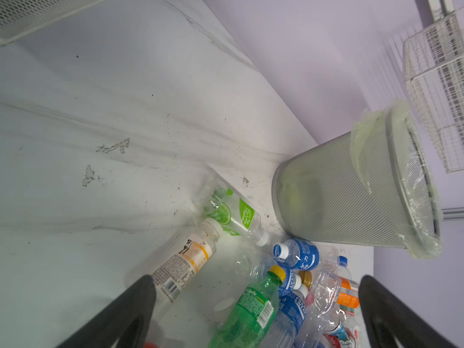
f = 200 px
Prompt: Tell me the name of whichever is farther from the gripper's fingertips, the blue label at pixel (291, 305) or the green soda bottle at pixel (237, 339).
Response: The blue label.

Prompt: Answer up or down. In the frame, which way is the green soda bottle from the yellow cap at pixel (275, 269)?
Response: Down.

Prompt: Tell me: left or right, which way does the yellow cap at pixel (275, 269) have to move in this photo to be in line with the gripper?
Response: Left.

